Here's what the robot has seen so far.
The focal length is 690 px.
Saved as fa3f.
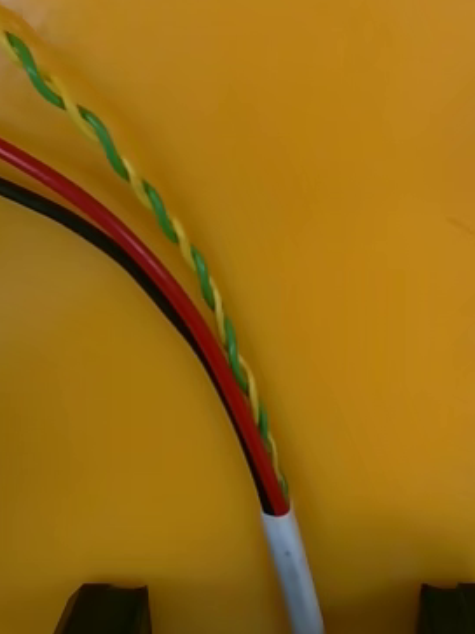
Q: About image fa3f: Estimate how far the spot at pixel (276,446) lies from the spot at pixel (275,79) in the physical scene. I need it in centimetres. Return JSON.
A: {"result_cm": 4.7}
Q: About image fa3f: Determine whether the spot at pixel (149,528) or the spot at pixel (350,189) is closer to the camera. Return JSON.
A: {"result": "spot at pixel (350,189)"}
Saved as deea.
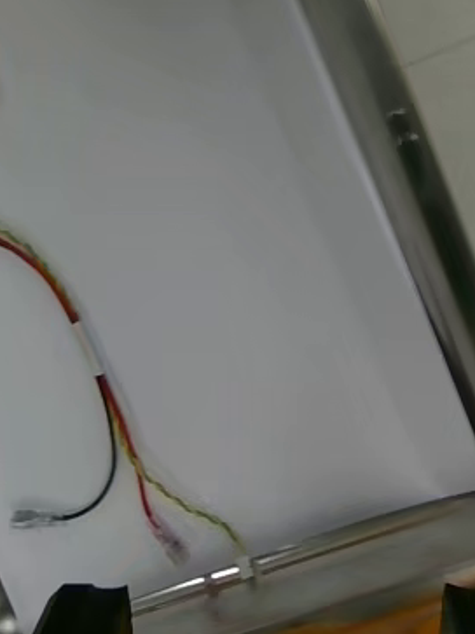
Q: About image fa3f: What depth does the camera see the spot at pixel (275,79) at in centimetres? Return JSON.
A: {"result_cm": 7.5}
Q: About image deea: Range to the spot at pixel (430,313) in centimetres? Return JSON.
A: {"result_cm": 25.8}
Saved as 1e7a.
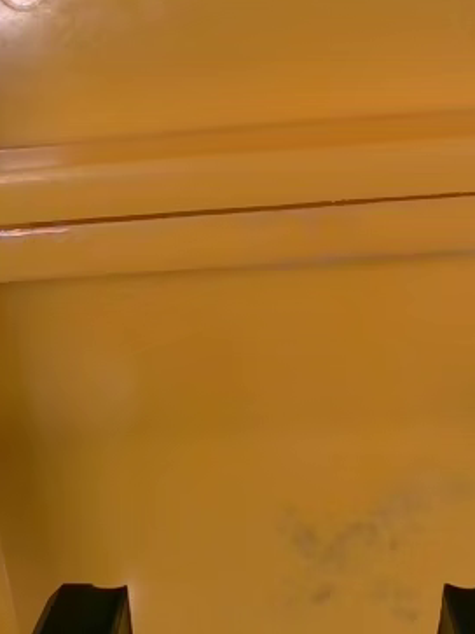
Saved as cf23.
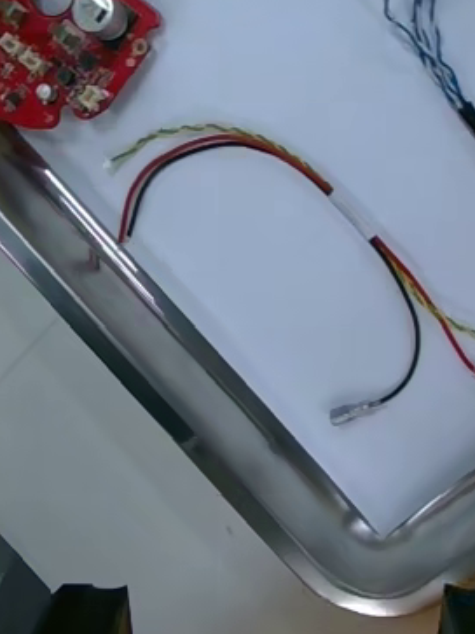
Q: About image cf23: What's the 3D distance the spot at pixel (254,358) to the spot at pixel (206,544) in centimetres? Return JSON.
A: {"result_cm": 9.6}
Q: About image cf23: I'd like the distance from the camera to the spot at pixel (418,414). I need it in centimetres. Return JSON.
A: {"result_cm": 27.3}
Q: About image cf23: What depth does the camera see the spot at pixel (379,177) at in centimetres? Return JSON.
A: {"result_cm": 25.3}
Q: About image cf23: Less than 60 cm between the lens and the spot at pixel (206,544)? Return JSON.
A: {"result": true}
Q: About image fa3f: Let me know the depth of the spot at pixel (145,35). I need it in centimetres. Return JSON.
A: {"result_cm": 7.5}
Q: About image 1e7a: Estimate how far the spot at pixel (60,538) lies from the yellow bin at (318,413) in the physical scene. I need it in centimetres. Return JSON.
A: {"result_cm": 12.5}
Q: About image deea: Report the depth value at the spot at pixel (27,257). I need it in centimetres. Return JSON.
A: {"result_cm": 28.2}
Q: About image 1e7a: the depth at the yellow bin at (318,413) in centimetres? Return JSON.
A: {"result_cm": 27.6}
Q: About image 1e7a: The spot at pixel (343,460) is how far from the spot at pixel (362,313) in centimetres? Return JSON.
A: {"result_cm": 6.3}
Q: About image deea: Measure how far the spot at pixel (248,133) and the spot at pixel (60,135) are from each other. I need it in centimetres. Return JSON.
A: {"result_cm": 7.4}
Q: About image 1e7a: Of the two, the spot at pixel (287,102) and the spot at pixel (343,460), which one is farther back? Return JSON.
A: {"result": "spot at pixel (343,460)"}
